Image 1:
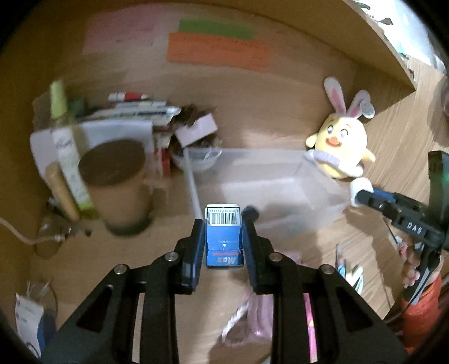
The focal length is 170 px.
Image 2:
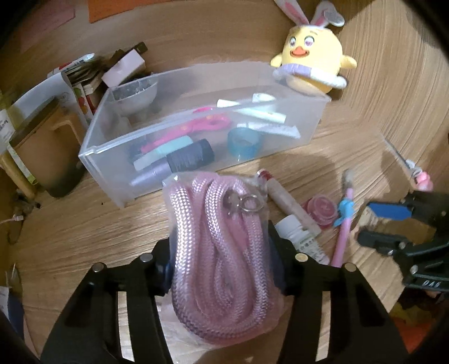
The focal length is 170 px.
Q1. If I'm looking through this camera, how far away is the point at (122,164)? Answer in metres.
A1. About 0.119 metres from the camera.

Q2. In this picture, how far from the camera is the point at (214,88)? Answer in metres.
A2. Maybe 0.256 metres.

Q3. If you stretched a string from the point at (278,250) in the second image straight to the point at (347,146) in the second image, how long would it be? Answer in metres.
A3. The distance is about 0.233 metres.

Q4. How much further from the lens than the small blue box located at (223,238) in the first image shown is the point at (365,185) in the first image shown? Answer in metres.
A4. Just about 0.069 metres.

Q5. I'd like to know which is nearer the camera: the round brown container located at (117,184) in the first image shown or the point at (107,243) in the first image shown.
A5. I'd say the round brown container located at (117,184) in the first image shown.

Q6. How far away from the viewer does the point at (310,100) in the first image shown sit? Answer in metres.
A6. Depth: 0.384 metres.

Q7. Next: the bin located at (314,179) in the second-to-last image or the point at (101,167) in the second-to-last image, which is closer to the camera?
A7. The point at (101,167) in the second-to-last image is the nearer one.

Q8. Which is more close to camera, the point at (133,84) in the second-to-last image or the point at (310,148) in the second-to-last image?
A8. the point at (133,84) in the second-to-last image

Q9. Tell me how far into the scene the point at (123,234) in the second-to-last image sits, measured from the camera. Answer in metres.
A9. Around 0.208 metres.

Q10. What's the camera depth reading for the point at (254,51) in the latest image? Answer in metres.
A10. Close to 0.320 metres.

